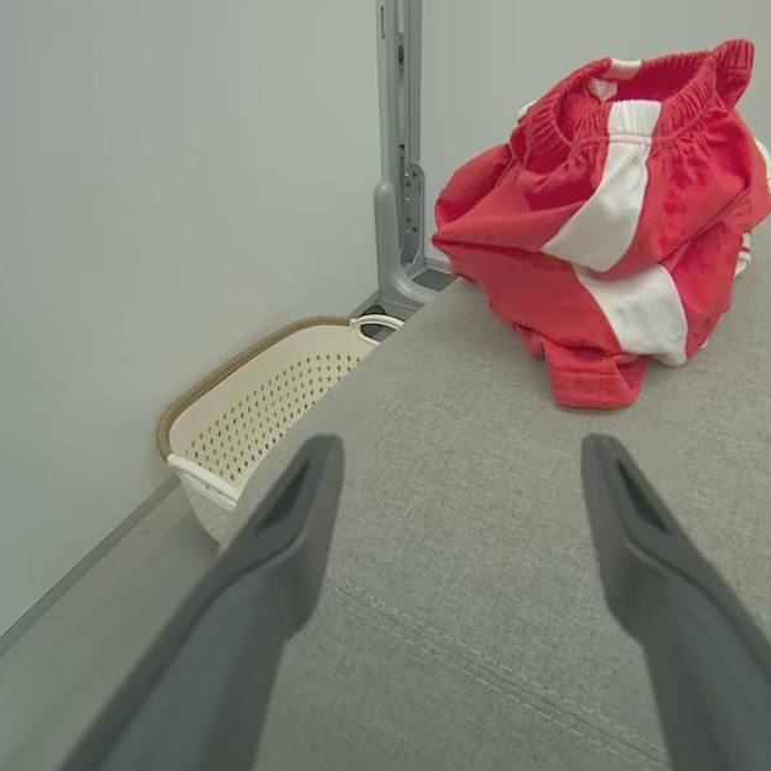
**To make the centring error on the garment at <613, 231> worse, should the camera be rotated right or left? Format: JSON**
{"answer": "left"}

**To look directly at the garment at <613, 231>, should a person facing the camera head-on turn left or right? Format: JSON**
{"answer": "left"}

